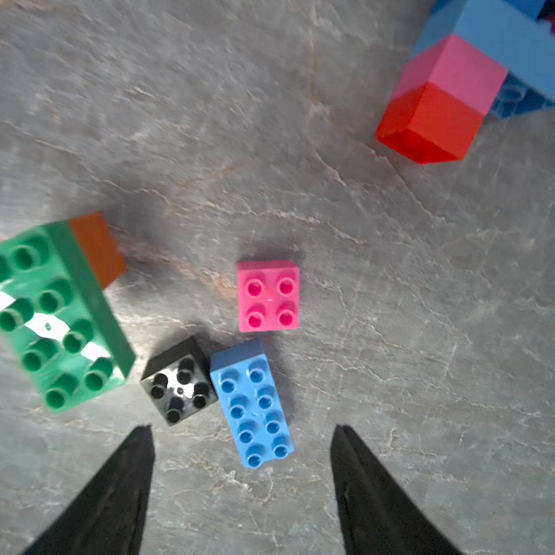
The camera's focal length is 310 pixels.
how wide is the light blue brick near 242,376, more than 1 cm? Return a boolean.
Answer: True
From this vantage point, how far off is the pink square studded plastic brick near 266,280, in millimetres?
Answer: 159 mm from the camera.
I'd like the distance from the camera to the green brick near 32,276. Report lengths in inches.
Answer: Approximately 4.3 in.
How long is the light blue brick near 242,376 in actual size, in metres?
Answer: Estimated 0.066 m.
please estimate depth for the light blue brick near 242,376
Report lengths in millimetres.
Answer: Its depth is about 171 mm.
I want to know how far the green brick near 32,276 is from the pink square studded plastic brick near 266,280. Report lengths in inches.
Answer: About 3.9 in, straight-line.
